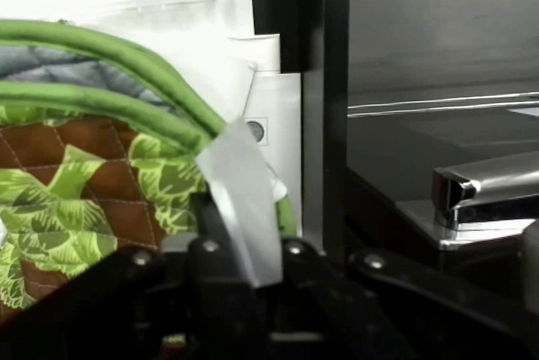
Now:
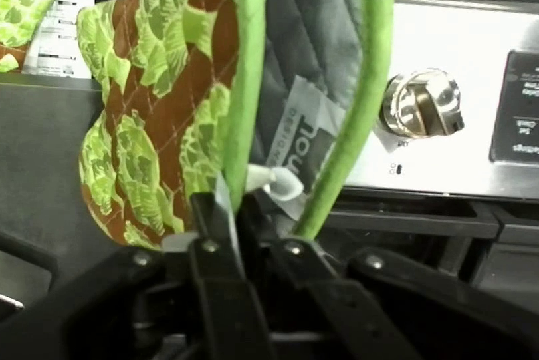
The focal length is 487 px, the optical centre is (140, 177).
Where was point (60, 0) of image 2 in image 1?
hidden
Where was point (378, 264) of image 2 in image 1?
on the gripper
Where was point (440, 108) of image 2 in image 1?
out of view
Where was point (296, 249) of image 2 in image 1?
on the gripper
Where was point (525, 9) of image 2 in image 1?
out of view
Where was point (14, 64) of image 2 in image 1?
hidden
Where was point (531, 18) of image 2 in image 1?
out of view
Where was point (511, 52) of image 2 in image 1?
out of view
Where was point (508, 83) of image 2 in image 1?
out of view
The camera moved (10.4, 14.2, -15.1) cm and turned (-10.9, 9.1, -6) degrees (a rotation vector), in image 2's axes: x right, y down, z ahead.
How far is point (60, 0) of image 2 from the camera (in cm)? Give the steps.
Match in image 1: hidden, so can't triangulate
Estimated depth ≈ 50.6 cm
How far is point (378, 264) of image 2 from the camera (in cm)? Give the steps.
Match in image 1: it moves with the camera, so can't triangulate
Estimated depth ≈ 11.9 cm
